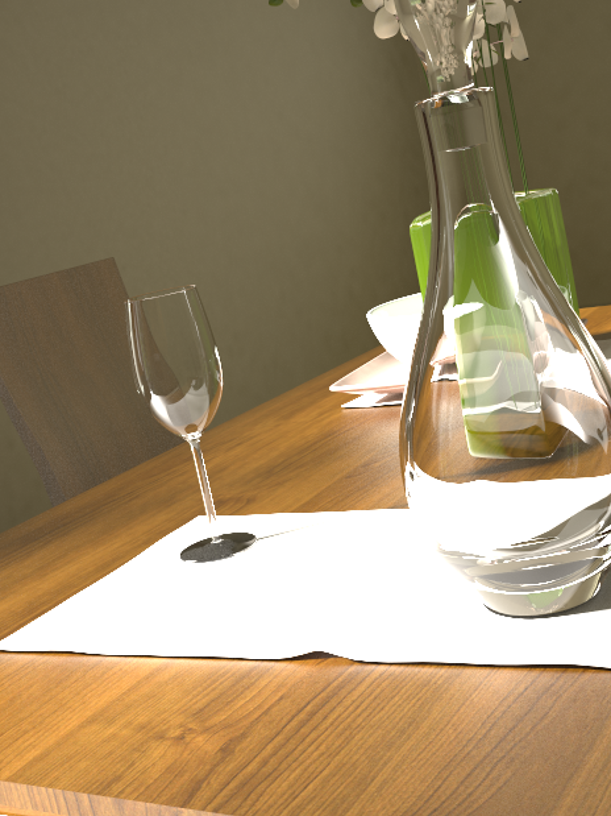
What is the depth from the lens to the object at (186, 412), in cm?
101.5
